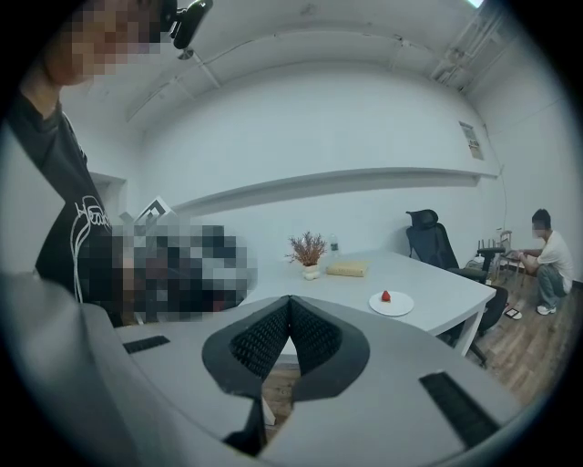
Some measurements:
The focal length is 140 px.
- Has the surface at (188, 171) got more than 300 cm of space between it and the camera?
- no
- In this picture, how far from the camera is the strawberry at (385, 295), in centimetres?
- about 40.4 cm
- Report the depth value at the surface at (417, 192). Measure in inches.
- about 42.1 in
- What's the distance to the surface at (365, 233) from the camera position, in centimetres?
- about 116.3 cm
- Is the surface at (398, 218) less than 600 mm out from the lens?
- no
